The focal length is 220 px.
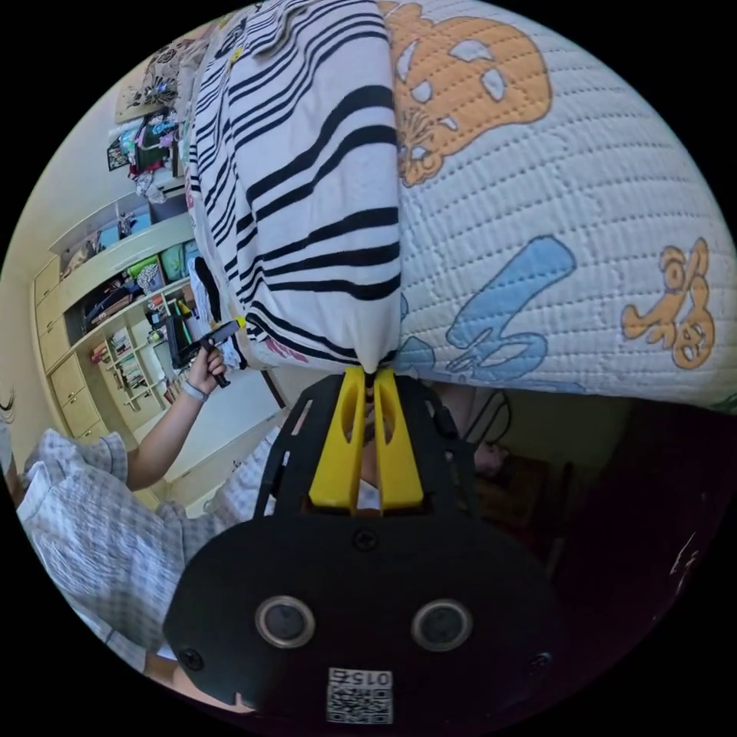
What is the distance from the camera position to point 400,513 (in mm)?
58

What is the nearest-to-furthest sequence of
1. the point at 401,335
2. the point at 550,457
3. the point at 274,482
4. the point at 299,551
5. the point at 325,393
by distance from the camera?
the point at 299,551, the point at 274,482, the point at 325,393, the point at 401,335, the point at 550,457

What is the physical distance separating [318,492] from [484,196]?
12.3 cm

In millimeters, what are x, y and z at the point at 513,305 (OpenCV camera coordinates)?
(61, -29, 77)

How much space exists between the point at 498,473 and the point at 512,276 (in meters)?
0.726

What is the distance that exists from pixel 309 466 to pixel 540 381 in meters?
0.116

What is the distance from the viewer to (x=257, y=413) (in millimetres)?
2946

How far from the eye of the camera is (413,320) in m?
0.119

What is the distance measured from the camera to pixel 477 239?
0.072 m

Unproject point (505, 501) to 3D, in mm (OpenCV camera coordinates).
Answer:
(390, 363, 481)

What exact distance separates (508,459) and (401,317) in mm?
736

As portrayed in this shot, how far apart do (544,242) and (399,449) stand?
0.093 m

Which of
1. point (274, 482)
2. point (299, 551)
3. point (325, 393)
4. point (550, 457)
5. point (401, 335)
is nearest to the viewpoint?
point (299, 551)

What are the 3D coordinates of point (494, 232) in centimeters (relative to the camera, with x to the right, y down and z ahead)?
(4.9, -5.6, 6.6)

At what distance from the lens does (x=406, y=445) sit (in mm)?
75

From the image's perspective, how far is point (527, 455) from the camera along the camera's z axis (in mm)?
567

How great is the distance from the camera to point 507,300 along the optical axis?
0.077m

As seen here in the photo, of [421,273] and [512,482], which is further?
[512,482]

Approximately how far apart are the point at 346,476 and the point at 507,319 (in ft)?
0.298

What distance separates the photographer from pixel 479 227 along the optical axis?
0.069 metres

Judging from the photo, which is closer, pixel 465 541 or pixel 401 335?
pixel 465 541

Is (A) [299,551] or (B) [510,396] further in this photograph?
(B) [510,396]

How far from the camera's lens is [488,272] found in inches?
3.02
